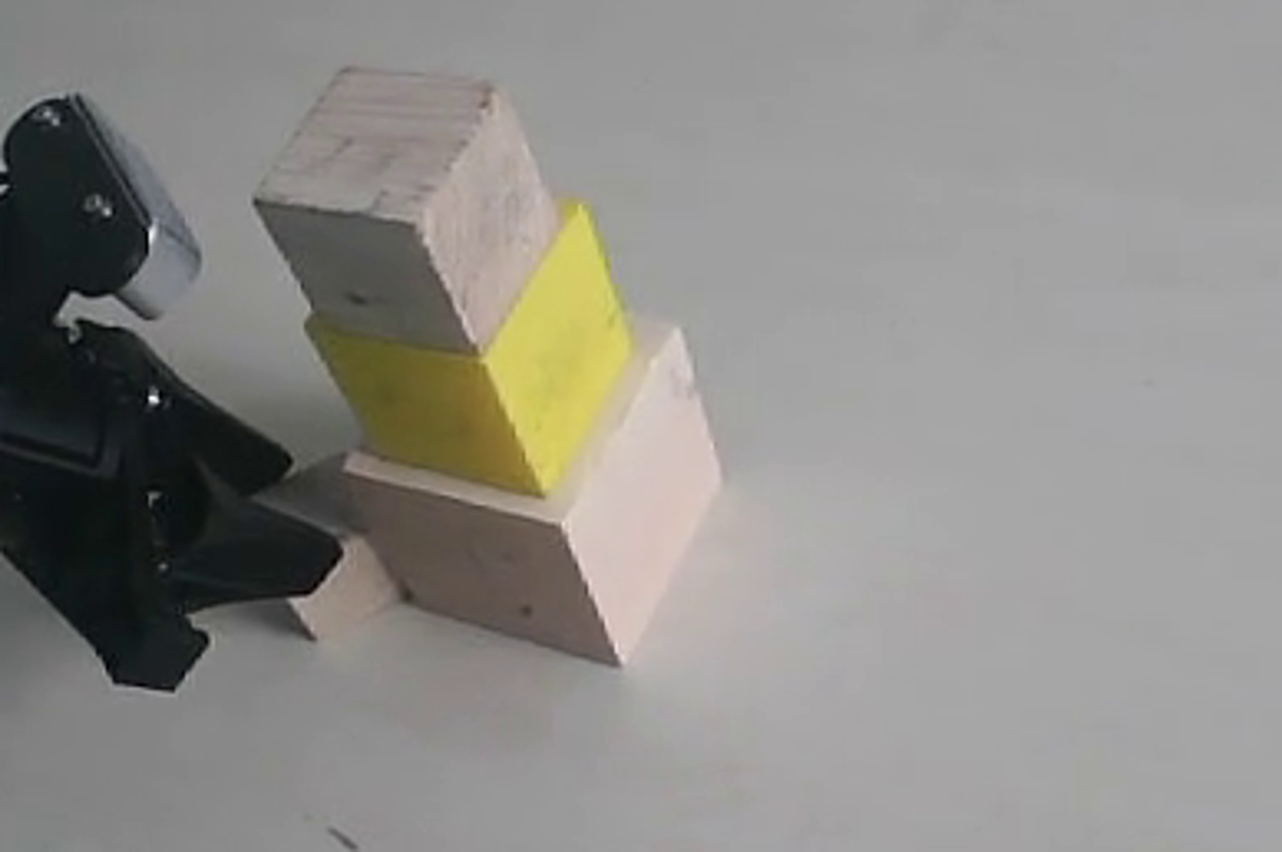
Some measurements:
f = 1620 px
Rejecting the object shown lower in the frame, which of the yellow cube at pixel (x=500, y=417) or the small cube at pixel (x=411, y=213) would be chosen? the small cube
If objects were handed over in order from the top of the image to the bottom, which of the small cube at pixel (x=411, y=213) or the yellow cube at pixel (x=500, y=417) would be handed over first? the small cube
